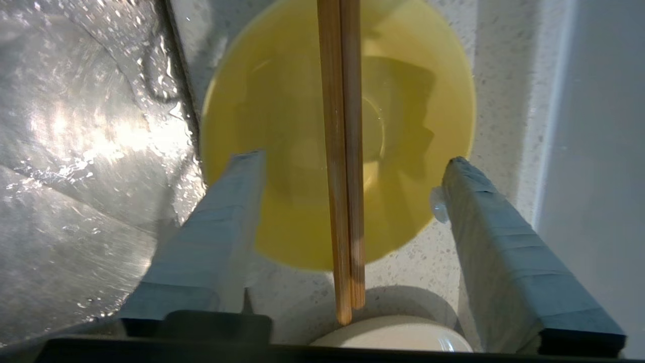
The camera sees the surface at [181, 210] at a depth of 34 centimeters.
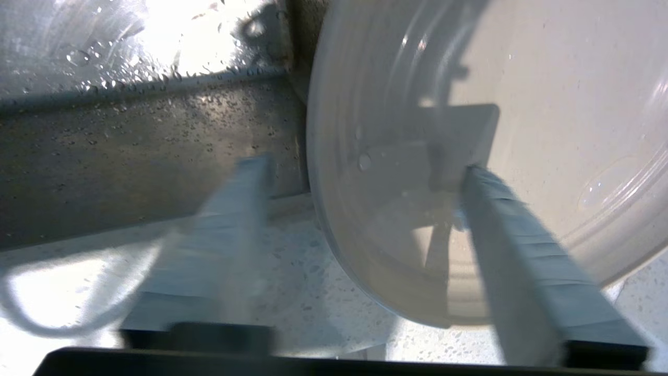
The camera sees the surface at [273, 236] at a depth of 15 centimeters.
